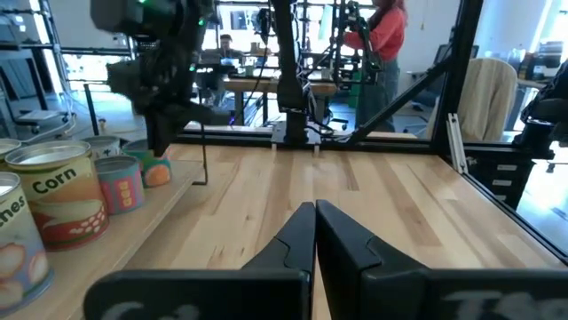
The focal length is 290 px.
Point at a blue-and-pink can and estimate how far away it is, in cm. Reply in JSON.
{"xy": [117, 168], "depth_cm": 36.0}
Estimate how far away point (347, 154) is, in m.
0.711
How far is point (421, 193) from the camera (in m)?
0.532
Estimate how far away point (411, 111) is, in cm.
374.7
